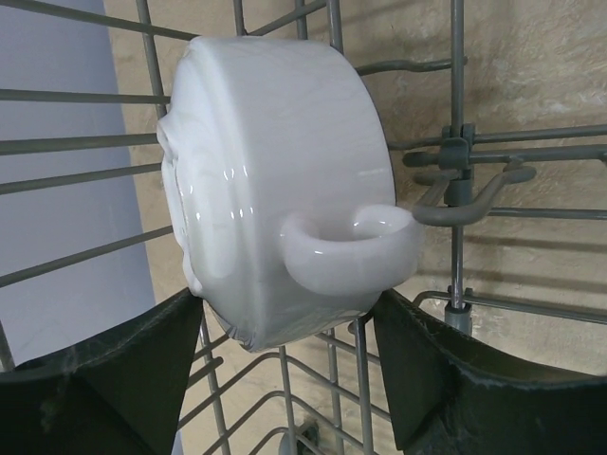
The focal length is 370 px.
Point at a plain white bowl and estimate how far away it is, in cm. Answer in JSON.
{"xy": [276, 143], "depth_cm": 8.7}
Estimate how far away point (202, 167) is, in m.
0.093
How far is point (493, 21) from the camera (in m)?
0.158
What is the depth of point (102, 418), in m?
0.075
